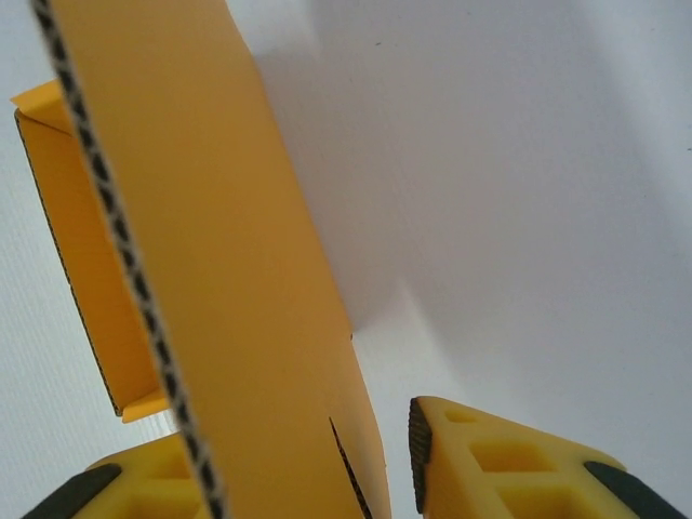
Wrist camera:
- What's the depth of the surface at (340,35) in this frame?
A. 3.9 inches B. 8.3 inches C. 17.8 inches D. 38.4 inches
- B
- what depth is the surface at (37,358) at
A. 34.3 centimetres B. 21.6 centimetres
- B
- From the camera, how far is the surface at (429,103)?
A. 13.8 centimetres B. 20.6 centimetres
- B
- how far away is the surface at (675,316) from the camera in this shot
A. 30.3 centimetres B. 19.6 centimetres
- B
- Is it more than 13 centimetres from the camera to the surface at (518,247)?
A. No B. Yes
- B
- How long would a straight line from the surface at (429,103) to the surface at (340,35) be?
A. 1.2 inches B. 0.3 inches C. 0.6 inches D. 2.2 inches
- D
